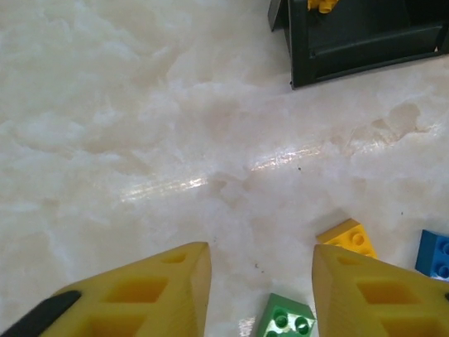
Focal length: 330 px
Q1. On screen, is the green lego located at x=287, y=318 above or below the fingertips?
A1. Below

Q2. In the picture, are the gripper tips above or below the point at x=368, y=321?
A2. Above

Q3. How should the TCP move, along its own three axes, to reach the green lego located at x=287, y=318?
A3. Right 1.8cm, down 13.6cm, forward 7.8cm

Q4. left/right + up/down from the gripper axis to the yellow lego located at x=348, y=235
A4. Right 6.2cm, down 8.9cm

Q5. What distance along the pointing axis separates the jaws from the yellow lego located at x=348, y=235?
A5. About 10.9cm

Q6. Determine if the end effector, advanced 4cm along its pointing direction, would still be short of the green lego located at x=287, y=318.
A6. Yes

